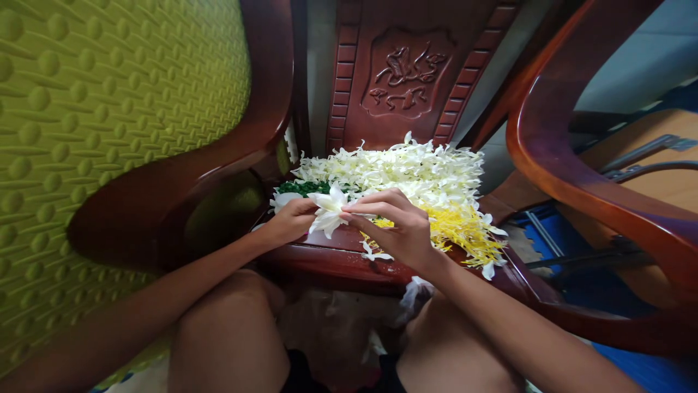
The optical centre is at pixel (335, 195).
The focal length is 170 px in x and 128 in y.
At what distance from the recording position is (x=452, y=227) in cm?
39.1

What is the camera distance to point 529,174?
378 millimetres

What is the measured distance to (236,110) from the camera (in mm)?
460

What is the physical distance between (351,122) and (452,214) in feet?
1.52

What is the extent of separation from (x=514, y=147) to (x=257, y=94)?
2.272 ft

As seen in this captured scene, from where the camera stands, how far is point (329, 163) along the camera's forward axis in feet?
1.85

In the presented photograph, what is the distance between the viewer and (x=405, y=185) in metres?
0.52

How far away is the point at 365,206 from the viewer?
0.584ft

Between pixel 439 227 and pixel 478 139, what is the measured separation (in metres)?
0.45

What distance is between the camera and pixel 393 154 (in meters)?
0.53

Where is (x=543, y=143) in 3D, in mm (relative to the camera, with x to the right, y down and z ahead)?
(487, -162, 403)

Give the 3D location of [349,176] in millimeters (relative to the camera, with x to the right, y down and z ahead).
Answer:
(45, -85, 572)

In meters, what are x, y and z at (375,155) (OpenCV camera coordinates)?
(0.126, -0.168, 0.545)

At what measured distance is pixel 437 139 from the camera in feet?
1.79

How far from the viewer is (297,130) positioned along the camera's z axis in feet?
2.02
